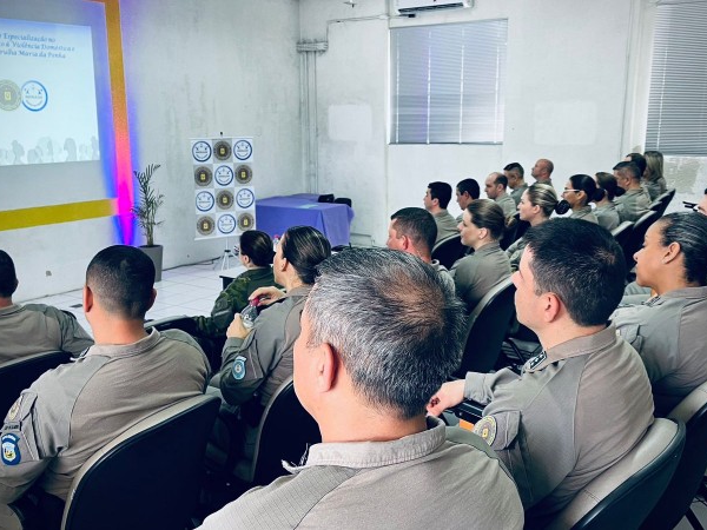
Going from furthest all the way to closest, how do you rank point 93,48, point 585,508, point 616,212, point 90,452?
point 93,48
point 616,212
point 90,452
point 585,508

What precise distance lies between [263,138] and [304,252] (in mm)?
6549

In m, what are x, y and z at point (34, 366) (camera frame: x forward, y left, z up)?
(2.19, 1.10, -0.35)

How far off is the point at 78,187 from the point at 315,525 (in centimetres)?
659

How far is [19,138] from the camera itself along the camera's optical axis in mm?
6078

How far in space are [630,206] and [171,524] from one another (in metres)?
5.08

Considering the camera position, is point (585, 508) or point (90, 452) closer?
point (585, 508)

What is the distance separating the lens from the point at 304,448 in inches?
86.8

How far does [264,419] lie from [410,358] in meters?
1.19

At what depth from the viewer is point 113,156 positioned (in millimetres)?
6971

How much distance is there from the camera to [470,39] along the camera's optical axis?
26.6 feet

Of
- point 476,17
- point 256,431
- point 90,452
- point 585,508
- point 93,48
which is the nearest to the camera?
point 585,508

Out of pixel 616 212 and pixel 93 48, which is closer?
pixel 616 212

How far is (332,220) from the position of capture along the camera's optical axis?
317 inches

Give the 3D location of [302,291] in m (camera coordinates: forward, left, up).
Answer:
(2.49, 0.20, -0.10)

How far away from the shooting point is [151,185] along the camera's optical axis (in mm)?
7466

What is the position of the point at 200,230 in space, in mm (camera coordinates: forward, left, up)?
(7617, 1824, 415)

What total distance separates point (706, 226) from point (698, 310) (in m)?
0.31

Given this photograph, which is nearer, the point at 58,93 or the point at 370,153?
the point at 58,93

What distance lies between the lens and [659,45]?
273 inches

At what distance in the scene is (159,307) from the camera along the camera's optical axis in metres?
5.99

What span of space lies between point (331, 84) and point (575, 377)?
8.20 meters

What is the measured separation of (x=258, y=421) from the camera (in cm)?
231
